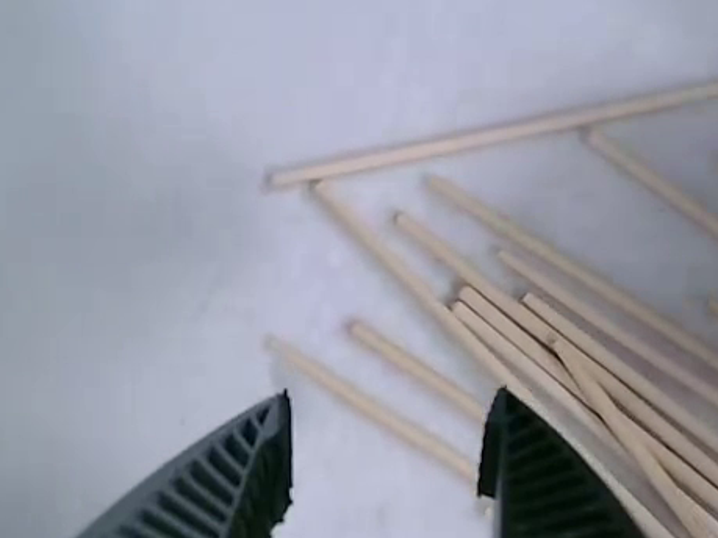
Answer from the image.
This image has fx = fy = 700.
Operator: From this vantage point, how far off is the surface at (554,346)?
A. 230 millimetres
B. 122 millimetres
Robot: A
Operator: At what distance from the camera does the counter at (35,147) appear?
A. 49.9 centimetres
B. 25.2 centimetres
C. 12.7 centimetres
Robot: B
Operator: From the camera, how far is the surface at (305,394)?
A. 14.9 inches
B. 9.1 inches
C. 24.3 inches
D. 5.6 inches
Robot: B
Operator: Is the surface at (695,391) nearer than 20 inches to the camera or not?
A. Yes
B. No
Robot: A
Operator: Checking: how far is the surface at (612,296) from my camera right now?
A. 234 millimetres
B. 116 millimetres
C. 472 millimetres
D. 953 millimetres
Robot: A
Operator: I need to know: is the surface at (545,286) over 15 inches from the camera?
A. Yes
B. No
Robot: B
